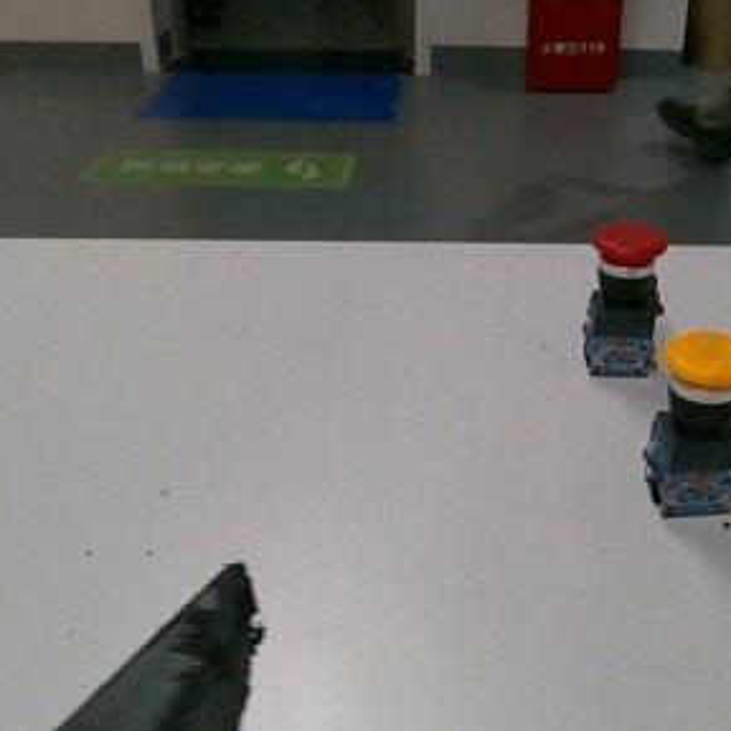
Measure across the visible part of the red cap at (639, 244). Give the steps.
True span ≈ 3.6 cm
Edge pixels: (595, 244), (666, 244)
Span in the image = 666 - 595 = 71 px
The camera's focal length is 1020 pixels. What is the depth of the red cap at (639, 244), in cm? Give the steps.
Depth = focal length * true span / span in the image = 1020 * 3.6 / 71 = 51.7 cm
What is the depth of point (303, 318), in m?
0.60
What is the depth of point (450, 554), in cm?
41.9
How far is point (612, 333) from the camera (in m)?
0.53
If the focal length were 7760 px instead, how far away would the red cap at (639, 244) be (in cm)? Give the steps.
Depth = focal length * true span / span in the image = 7760 * 3.6 / 71 = 393.5 cm
